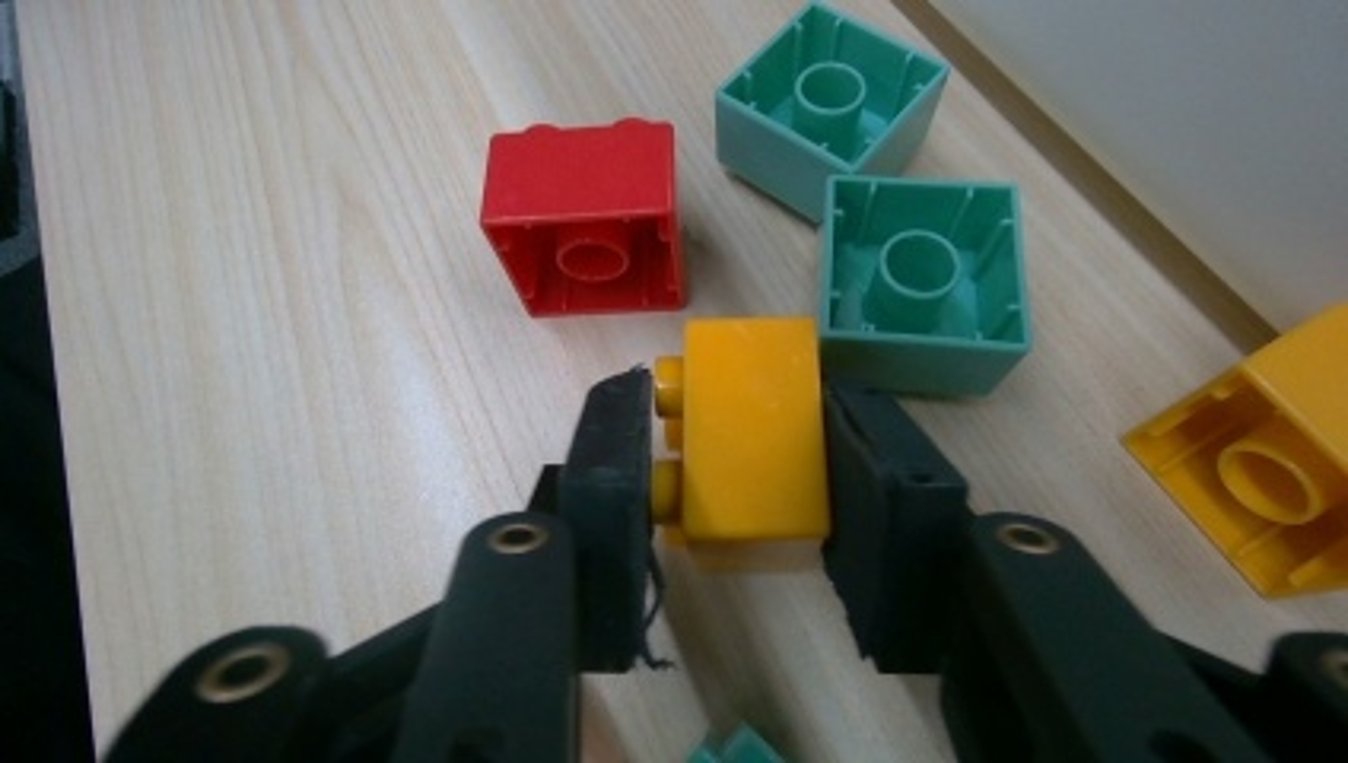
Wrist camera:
1. In a horizontally flipped copy of this image, which side of the red block at [577, 195] would the teal block at [825, 106] be on, right or left?
Left
2. The arm nudges the teal block at [825, 106] directly toward the red block at [577, 195]. In which image direction does the teal block at [825, 106] move, right or left?
Left
